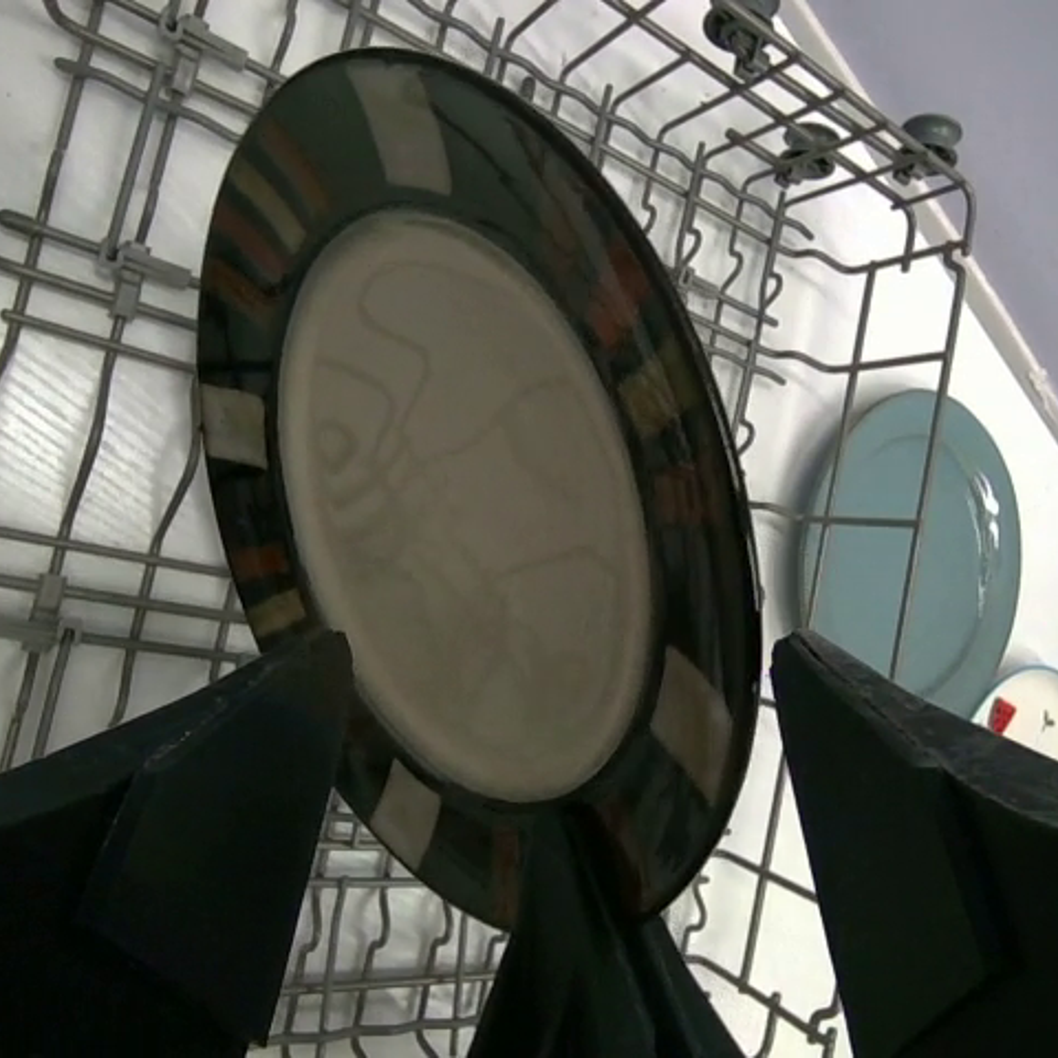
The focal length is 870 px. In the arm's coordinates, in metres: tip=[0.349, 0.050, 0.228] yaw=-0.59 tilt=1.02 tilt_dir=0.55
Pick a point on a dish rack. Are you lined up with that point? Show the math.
Dish rack: at (743, 153)
Going straight down, the gripper lands at: (300, 592)
Error right in the image ≈ 0.246 m
Error up in the image ≈ 0.220 m
Image right, in the arm's axes = (cos(yaw), sin(yaw)) = (cos(-0.59), sin(-0.59)) = (0.831, -0.556)
Image up, in the arm's axes = (-sin(yaw), cos(yaw)) = (0.556, 0.831)
Move = error right × image right + error up × image up = 0.246 × (0.831, -0.556) + 0.220 × (0.556, 0.831) = (0.327, 0.046) m
New position = tip + move = (0.349, 0.050) + (0.327, 0.046) = (0.676, 0.096) m
Length of the move = √(0.327² + 0.046²) = 0.330 m
Lined up (within 0.02 m)? 0.330 ≥ 0.02, so no
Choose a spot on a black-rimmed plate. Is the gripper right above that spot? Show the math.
Black-rimmed plate: at (472, 468)
Going straight down, the gripper lands at: (300, 592)
Error right in the image ≈ 0.021 m
Error up in the image ≈ 0.035 m
Image right, in the arm's axes = (cos(yaw), sin(yaw)) = (cos(-0.59), sin(-0.59)) = (0.831, -0.556)
Image up, in the arm's axes = (-sin(yaw), cos(yaw)) = (0.556, 0.831)
Move = error right × image right + error up × image up = 0.021 × (0.831, -0.556) + 0.035 × (0.556, 0.831) = (0.037, 0.017) m
New position = tip + move = (0.349, 0.050) + (0.037, 0.017) = (0.386, 0.067) m
Length of the move = √(0.037² + 0.017²) = 0.041 m
Lined up (within 0.02 m)? 0.041 ≥ 0.02, so no
